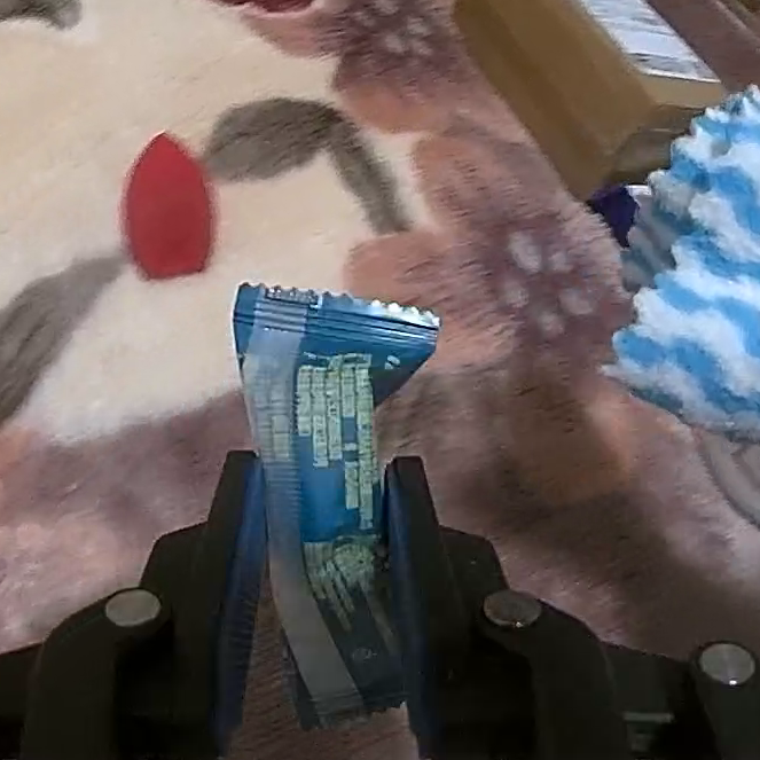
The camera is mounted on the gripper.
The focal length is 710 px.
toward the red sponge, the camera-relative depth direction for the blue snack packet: farther
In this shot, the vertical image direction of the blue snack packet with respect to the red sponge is down.
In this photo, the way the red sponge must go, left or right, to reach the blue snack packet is right.
